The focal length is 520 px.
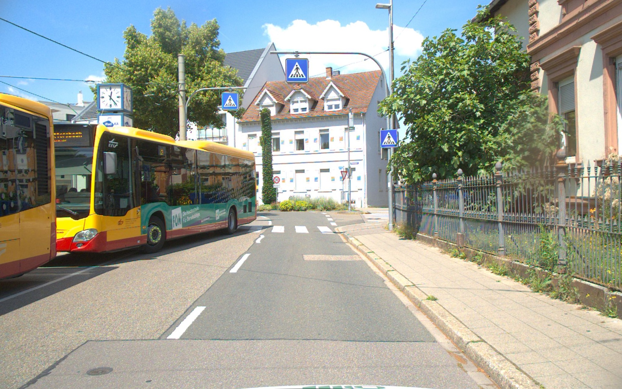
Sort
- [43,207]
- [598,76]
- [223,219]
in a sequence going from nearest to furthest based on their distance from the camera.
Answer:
1. [43,207]
2. [598,76]
3. [223,219]

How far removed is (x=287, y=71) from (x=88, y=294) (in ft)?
39.4

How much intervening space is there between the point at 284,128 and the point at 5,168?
43206 mm

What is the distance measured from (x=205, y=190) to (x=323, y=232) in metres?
5.07

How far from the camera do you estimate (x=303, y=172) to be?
50767 mm

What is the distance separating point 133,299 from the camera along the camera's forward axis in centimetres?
754

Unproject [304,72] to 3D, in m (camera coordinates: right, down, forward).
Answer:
(-0.40, -4.00, 18.43)

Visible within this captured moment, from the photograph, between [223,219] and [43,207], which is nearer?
[43,207]

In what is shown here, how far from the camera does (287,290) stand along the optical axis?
26.7ft

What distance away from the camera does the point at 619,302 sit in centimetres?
552

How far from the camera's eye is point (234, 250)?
1372 cm

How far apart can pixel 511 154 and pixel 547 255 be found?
20.7 ft

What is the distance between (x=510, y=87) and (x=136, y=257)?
1067cm

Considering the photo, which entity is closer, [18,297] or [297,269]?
[18,297]

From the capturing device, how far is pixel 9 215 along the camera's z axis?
7886mm

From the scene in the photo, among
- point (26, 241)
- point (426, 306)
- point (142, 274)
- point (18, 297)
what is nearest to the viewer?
point (426, 306)

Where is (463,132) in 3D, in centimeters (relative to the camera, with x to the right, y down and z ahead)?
(386, -146, 1368)

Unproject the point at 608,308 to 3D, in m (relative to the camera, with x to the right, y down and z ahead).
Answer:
(3.16, 1.21, 5.66)

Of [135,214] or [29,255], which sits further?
[135,214]

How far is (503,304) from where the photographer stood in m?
6.42

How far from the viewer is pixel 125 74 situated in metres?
27.6

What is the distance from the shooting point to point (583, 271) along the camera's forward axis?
21.0 feet

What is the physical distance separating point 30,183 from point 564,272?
8.12 meters
